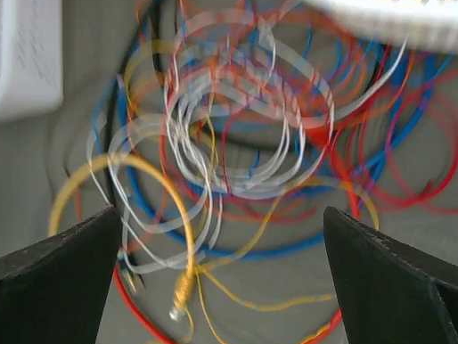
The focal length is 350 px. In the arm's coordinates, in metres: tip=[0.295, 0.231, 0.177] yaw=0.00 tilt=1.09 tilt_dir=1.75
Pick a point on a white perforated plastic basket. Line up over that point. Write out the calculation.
White perforated plastic basket: at (4, 8)
Where the gripper would land: (284, 224)
Error right in the picture: about -0.218 m
Error up in the picture: about 0.181 m
Picture right, in the arm's axes = (cos(yaw), sin(yaw)) = (cos(0.00), sin(0.00)) = (1.000, 0.000)
Picture up, in the arm's axes = (-sin(yaw), cos(yaw)) = (0.000, 1.000)
Move = error right * picture right + error up * picture up = -0.218 * (1.000, 0.000) + 0.181 * (0.000, 1.000) = (-0.218, 0.181) m
Target = tip + move = (0.295, 0.231) + (-0.218, 0.181) = (0.077, 0.412) m
Distance to move = sqrt((-0.218)^2 + 0.181^2) = 0.283 m
Lined up before moving (within 0.02 m)? 0.283 >= 0.02, so no
